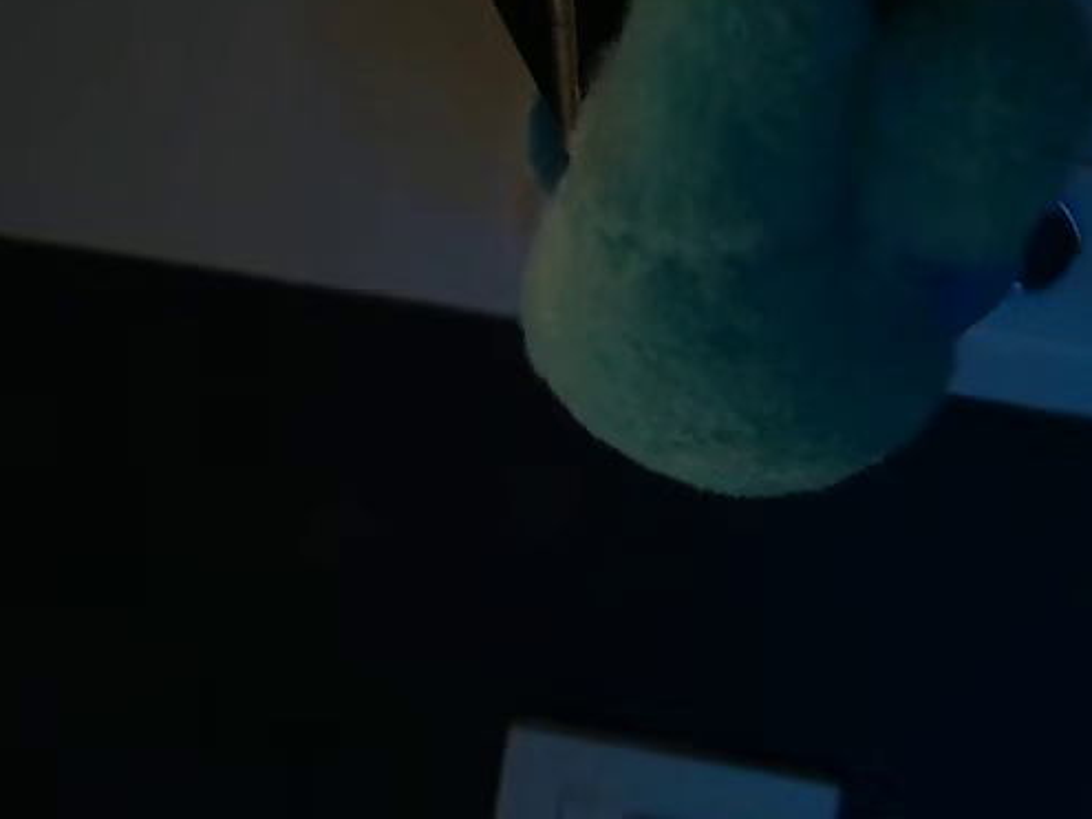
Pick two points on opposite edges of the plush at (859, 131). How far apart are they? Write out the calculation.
Real span: about 3.7 cm
Endpoints: (600, 73), (1067, 179)
Span in the image = sqrt((1067 - 600)^2 + (179 - 73)^2) = 479 px
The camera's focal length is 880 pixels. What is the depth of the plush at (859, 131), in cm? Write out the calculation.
Depth = focal length * real span / span in the image = 880 * 3.7 / 479 = 6.8 cm
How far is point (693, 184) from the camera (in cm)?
6.3
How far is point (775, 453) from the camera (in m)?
0.074
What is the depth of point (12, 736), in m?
0.288
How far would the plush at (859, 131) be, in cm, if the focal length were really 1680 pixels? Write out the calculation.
Depth = focal length * real span / span in the image = 1680 * 3.7 / 479 = 13.0 cm
